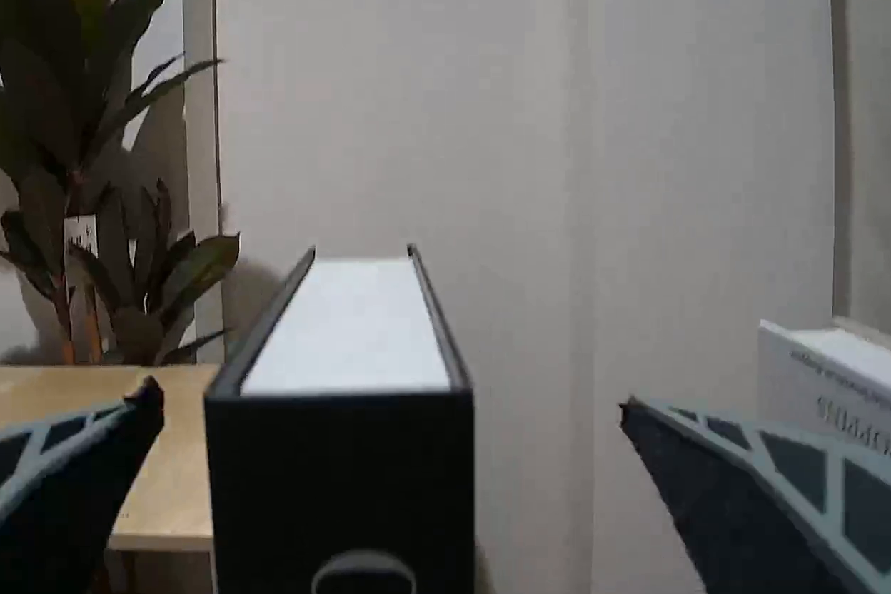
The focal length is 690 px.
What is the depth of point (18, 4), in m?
1.07
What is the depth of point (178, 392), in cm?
112.0
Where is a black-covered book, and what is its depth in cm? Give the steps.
Pixel: (342, 399)
Opposite edges: (217, 587), (472, 584)
Apparent size = √((472 - 217)² + (587 - 584)²) = 255 px
True size ≈ 3.9 cm
Distance from the camera = focal length × true size / apparent size = 690 × 3.9 / 255 = 10.6 cm
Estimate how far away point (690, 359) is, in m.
1.35
